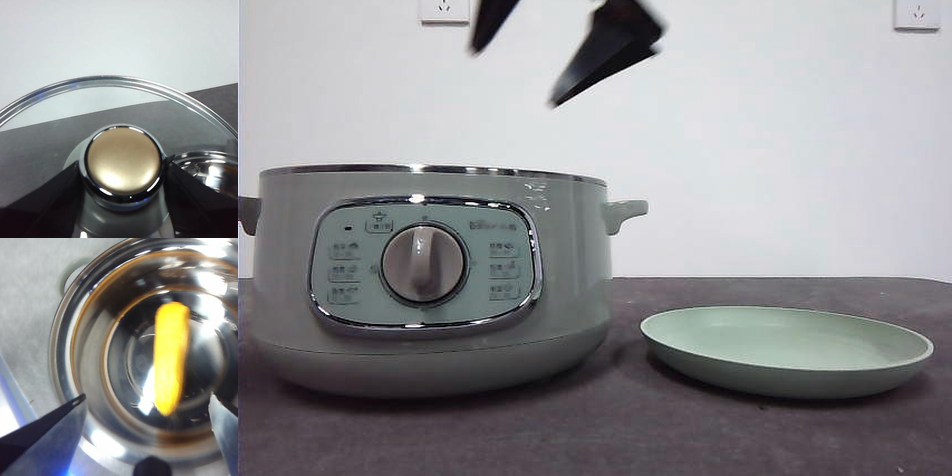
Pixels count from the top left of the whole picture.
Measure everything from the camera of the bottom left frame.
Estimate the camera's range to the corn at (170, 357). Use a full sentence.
The corn at (170, 357) sits 24.3 cm from the camera.
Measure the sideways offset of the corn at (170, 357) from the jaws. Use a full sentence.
To be in line with the corn at (170, 357), the fingertips should slide 2.4 cm right.
